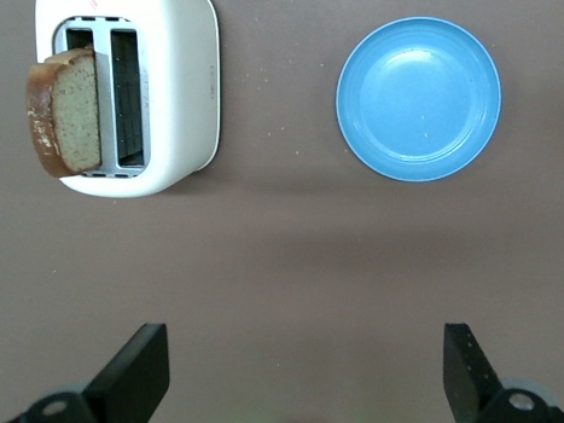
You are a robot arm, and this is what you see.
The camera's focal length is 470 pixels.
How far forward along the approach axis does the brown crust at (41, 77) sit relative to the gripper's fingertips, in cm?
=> 21.5 cm
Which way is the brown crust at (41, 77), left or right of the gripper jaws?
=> Left
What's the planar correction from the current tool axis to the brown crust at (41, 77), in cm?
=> 22.5 cm to the left and 10.6 cm up
